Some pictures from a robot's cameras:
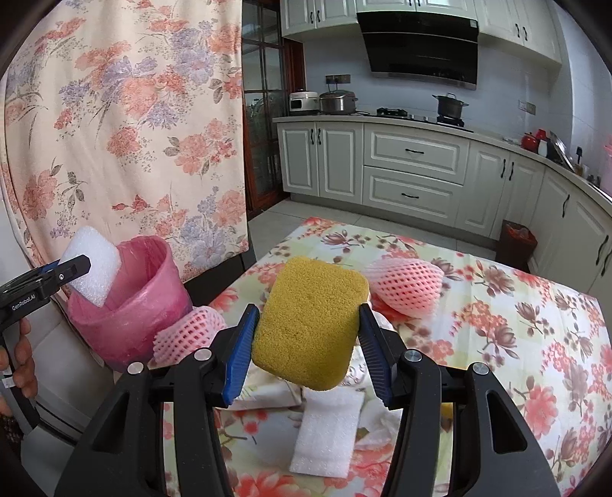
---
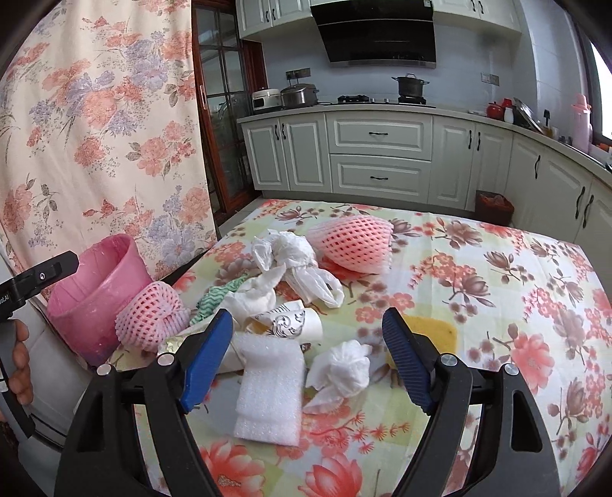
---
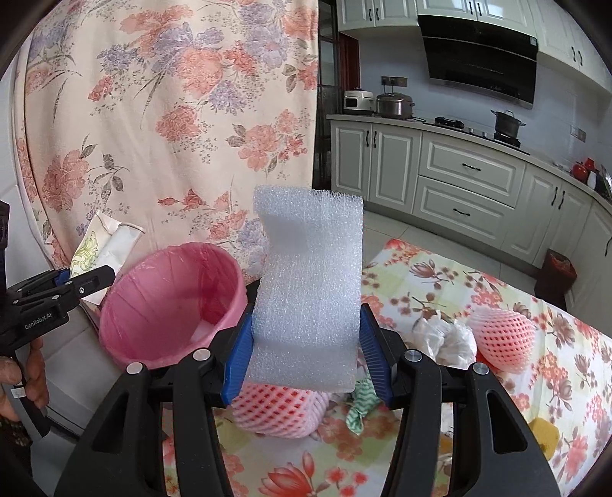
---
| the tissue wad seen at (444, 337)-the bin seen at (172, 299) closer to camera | tissue wad |
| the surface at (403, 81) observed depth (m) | 1.573 |
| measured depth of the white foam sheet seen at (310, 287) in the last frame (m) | 0.110 |
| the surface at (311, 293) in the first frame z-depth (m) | 0.120 |
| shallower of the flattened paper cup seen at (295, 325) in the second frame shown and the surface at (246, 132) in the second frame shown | flattened paper cup seen at (295, 325) in the second frame shown |
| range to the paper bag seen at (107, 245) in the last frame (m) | 0.161 |
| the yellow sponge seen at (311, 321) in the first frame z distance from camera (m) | 0.110 |
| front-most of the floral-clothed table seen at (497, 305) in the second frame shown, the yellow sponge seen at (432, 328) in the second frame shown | yellow sponge |
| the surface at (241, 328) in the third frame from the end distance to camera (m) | 0.096 |
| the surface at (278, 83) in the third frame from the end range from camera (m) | 1.869 |
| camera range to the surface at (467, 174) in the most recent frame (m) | 1.217 |
